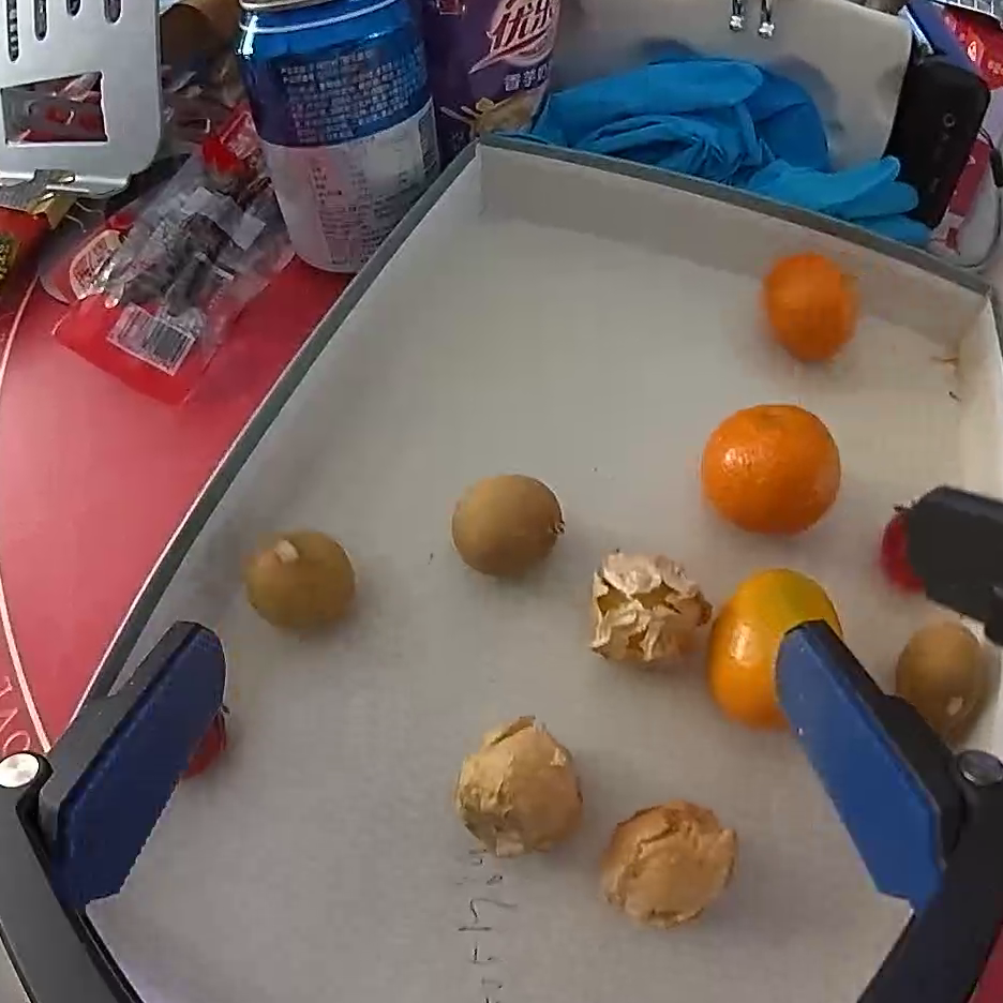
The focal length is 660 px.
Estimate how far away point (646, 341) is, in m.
0.215
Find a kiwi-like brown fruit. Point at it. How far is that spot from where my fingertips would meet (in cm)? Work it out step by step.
Where the fingertips would meet: at (496, 611), depth ≈ 13.1 cm
Kiwi-like brown fruit: at (505, 523), depth ≈ 15.5 cm
Ahead = object depth − fingertip depth = 15.5 − 13.1 = 2.4 cm
Right of the fingertips ≈ 0.2 cm
Down from the fingertips ≈ -1.5 cm
Straight-line distance = √(ahead² + right² + down²) = √(2.4² + 0.2² + (-1.5)²) = 2.8 cm
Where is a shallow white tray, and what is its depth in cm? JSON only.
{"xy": [558, 320], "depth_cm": 22.2}
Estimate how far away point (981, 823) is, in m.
0.051
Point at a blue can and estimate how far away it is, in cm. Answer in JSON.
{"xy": [332, 59], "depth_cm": 17.0}
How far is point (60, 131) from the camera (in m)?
0.214
